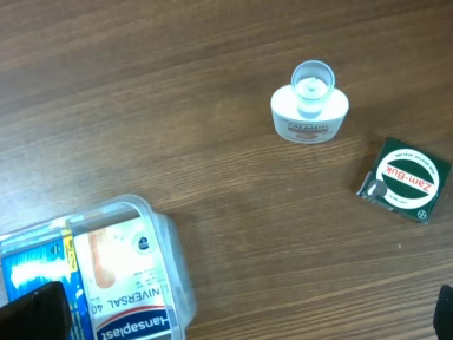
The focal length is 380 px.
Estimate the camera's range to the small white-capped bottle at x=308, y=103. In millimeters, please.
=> Approx. 286 millimeters
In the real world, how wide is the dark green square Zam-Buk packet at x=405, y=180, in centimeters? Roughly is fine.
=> Approx. 6 centimeters
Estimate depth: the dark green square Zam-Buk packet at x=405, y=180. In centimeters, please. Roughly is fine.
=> Approx. 36 centimeters
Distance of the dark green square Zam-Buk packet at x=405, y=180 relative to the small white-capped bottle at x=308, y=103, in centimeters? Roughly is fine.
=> Approx. 14 centimeters
